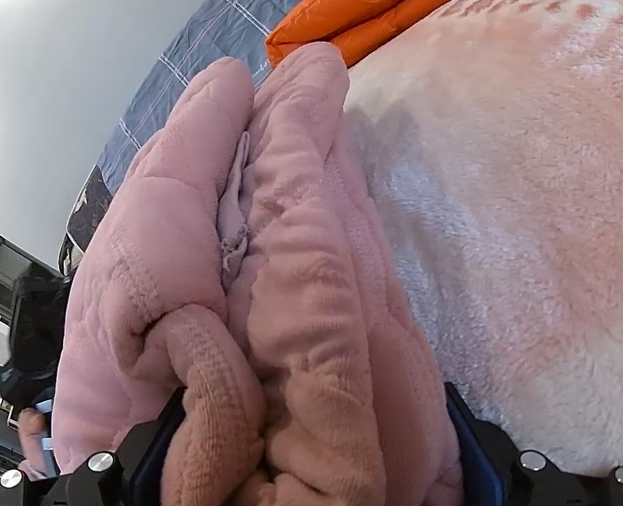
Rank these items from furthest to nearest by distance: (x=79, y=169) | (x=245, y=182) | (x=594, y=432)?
(x=79, y=169) > (x=245, y=182) > (x=594, y=432)

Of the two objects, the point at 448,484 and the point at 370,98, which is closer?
the point at 448,484

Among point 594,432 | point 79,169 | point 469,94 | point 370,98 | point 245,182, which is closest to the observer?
point 594,432

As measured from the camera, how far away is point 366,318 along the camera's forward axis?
0.294ft

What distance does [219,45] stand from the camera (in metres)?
1.00

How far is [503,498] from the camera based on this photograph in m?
0.06

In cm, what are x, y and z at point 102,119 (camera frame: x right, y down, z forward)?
(-88.7, -59.9, 126.5)

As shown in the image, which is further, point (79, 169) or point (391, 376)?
point (79, 169)

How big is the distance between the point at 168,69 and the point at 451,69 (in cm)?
122.5

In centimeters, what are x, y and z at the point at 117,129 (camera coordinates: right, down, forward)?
(-77.1, -51.7, 122.2)

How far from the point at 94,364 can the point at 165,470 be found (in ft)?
0.17

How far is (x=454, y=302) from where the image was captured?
11.1 cm

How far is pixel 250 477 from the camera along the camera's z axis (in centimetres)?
7.1

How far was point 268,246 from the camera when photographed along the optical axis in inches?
3.93

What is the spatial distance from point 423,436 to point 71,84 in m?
1.73

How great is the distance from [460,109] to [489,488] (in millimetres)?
154

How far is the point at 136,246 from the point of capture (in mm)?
97

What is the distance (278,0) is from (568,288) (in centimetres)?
115.2

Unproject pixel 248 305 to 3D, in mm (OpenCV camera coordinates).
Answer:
(-17, 14, 96)

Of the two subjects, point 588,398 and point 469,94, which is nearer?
point 588,398

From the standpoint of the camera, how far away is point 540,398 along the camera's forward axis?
0.240 feet

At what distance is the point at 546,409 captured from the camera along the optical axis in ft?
0.23

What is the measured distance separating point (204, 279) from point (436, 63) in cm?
18.7
